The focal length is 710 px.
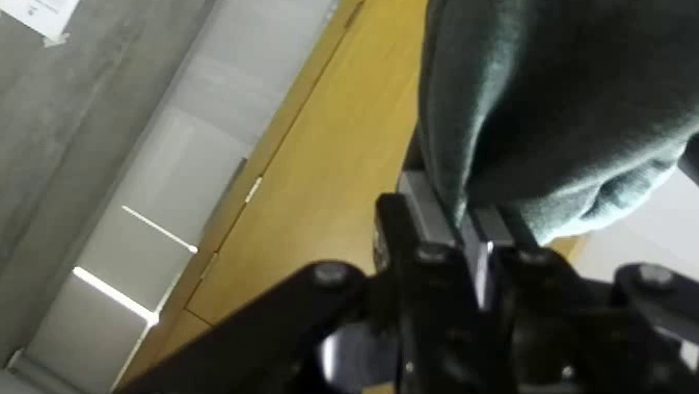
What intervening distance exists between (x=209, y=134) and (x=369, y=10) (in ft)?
2.247

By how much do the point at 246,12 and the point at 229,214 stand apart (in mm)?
688

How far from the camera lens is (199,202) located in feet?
7.984

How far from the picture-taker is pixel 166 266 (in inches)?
96.71

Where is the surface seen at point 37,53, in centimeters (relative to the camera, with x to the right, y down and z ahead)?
(-85.5, -39.2, 187.4)

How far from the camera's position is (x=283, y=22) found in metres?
2.366

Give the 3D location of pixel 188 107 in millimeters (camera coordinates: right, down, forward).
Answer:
(-556, -309, 2404)

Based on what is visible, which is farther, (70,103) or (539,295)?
(70,103)

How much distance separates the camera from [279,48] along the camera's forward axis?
7.792ft

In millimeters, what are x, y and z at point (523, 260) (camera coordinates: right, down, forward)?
(31, 11, 133)

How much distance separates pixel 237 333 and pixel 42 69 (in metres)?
1.988

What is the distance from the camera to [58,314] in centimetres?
248.1

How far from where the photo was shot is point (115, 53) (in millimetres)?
1874

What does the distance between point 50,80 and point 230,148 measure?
68.7cm

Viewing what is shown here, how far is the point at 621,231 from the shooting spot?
241.2 cm

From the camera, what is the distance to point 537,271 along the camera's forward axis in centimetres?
12.9

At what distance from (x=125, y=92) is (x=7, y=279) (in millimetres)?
628

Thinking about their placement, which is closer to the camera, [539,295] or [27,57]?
[539,295]

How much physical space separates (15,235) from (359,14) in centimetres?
124.6

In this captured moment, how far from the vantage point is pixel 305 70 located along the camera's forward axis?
2.316 metres
